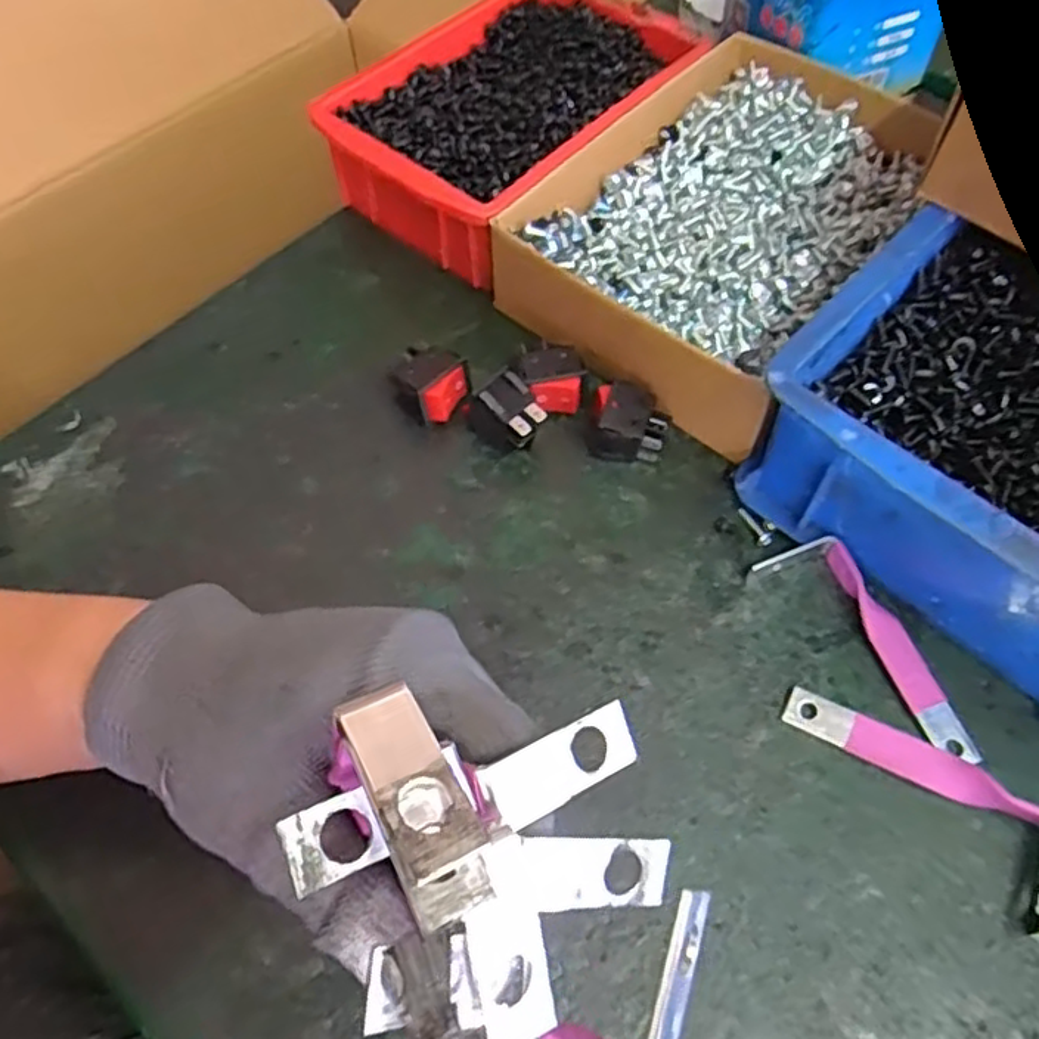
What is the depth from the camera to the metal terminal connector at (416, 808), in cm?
15.8
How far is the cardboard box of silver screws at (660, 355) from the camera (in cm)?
43.7
